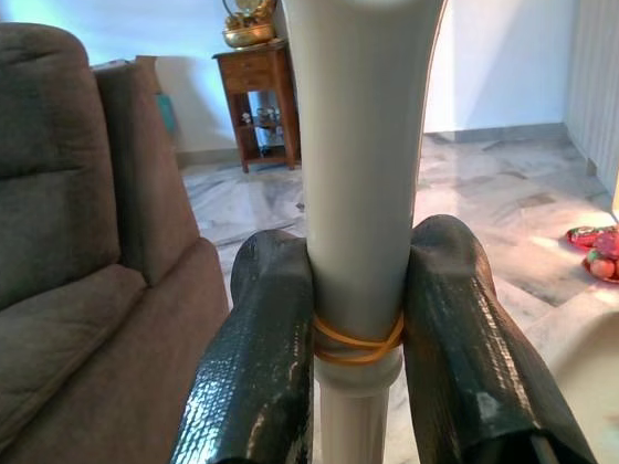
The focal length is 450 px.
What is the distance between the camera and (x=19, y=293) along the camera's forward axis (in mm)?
777

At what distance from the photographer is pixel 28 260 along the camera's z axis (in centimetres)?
77.2

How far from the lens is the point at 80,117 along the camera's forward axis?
75.7 centimetres

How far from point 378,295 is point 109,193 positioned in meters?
0.801

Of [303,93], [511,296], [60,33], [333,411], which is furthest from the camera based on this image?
[511,296]

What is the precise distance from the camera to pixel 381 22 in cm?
6.0

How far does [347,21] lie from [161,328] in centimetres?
84.3

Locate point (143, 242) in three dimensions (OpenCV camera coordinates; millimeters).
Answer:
(-304, 19, 836)

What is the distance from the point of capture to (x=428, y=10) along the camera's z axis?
61 millimetres

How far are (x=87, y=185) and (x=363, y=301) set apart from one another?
0.790 meters

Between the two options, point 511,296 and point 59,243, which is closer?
point 59,243

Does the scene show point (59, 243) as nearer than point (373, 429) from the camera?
No

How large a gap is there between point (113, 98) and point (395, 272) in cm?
84.9

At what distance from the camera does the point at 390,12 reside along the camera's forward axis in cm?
5.9

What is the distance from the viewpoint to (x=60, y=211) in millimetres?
764

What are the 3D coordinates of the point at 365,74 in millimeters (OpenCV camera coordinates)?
(8, -22, 64)

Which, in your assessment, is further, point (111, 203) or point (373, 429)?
point (111, 203)

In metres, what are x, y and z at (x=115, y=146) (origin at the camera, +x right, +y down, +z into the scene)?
(-0.344, -0.152, 0.808)

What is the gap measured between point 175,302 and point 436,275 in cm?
84.8

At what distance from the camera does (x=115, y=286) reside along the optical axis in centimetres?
78.1

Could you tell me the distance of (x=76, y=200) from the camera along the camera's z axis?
76.6 cm

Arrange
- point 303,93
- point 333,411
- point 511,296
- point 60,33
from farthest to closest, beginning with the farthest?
point 511,296
point 60,33
point 333,411
point 303,93
